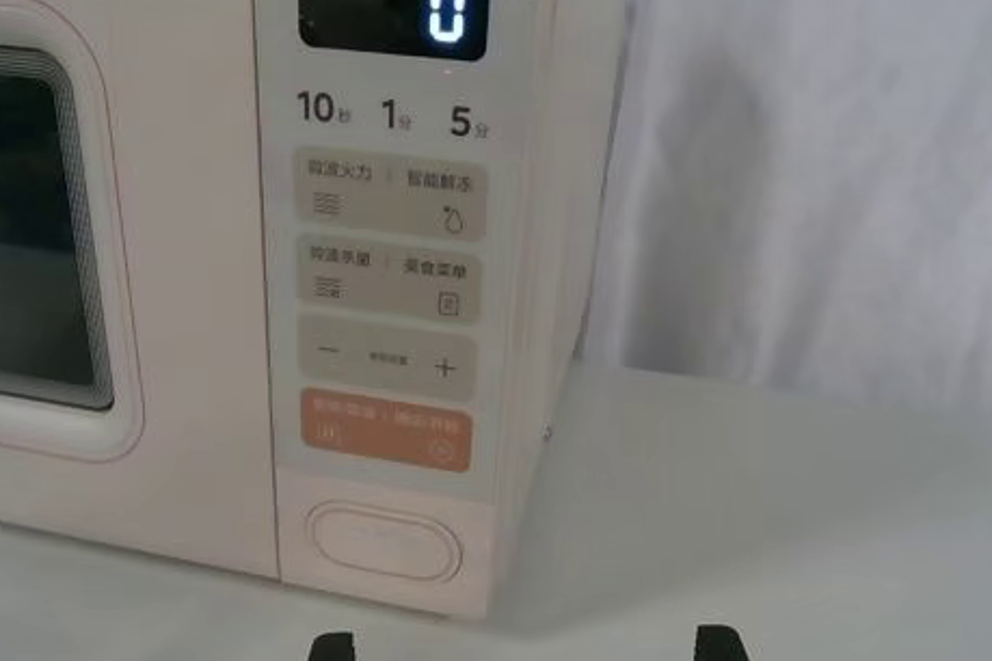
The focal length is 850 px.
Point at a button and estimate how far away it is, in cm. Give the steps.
Location: (364, 538)
Endpoints: (308, 527), (461, 556)
Apparent size = sqrt((461 - 308)^2 + (556 - 527)^2) = 156 px
Real size ≈ 5.7 cm
Distance from the camera = focal length * real size / apparent size = 850 * 5.7 / 156 = 31.1 cm
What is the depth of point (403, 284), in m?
0.259
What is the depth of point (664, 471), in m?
0.442
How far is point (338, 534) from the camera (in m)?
0.307
